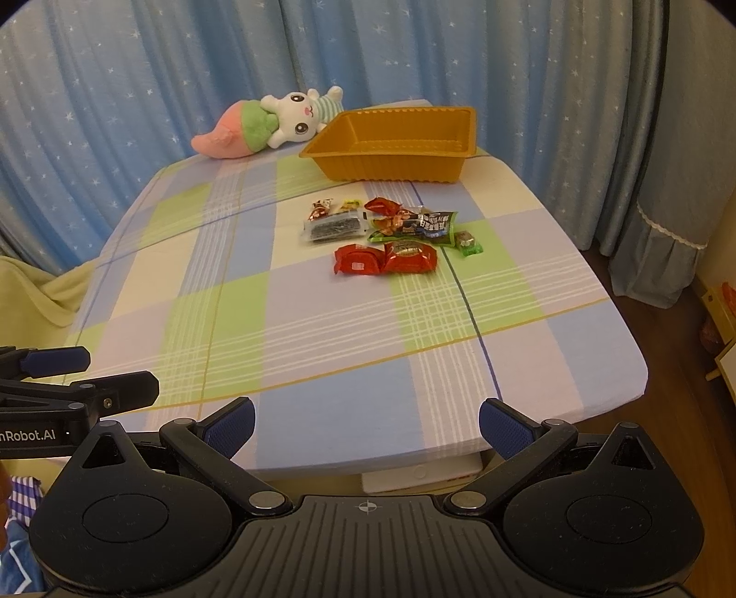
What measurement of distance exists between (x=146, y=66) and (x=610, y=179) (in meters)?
1.67

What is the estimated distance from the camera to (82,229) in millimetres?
952

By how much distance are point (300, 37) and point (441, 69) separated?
432mm

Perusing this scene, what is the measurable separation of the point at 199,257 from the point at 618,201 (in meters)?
1.48

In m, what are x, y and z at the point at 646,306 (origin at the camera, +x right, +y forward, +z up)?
(1.228, 1.151, 0.057)

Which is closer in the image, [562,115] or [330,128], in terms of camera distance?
[330,128]

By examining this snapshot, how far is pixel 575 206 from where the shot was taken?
1229 millimetres

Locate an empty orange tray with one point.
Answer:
(396, 143)

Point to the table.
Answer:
[322, 350]

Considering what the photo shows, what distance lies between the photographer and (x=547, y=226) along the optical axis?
1.334 ft

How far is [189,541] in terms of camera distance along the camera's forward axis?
1.64 inches

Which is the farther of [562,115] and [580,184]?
[580,184]

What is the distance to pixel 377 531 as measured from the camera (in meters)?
0.05

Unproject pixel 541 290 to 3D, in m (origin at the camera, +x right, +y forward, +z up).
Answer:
(0.192, 0.345, 0.031)

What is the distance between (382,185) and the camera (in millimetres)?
524

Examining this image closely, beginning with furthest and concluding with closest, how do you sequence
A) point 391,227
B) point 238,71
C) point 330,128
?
point 238,71 > point 330,128 > point 391,227

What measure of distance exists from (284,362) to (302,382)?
33 mm

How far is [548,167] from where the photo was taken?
3.766 ft

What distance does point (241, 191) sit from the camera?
1.972ft

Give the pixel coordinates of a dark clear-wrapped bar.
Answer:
(334, 227)
